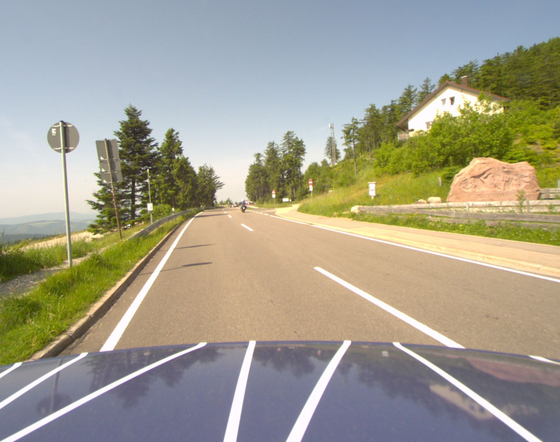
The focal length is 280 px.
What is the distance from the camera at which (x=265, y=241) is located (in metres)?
11.2

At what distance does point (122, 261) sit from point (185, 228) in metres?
11.1

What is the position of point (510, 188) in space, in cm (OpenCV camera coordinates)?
(1122, -167, 1500)

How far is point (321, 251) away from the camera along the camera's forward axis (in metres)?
8.75

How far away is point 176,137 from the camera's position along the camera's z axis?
46422 mm

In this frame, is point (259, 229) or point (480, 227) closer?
point (480, 227)

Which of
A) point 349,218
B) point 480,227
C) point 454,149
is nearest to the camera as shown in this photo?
point 480,227

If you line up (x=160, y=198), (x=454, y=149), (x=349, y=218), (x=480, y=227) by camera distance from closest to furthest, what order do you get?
(x=480, y=227)
(x=349, y=218)
(x=454, y=149)
(x=160, y=198)

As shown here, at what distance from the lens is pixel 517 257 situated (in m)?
7.00

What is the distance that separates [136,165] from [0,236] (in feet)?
65.1

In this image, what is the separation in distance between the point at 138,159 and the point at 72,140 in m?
21.7

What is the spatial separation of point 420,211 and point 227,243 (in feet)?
30.3

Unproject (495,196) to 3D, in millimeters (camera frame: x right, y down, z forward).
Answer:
(10551, -1275, 15076)

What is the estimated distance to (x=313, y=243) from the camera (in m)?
10.4

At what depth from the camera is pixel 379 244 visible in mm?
9911

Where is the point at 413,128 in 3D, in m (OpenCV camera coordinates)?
(18.24, -13.04, 40.39)

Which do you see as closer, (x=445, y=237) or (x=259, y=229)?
(x=445, y=237)

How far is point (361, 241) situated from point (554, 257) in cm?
477

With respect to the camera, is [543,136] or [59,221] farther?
[543,136]

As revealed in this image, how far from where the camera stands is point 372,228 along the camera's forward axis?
13.1 m

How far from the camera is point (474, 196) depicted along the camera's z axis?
1519cm

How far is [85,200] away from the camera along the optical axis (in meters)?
23.3

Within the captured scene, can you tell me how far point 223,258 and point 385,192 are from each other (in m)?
16.1
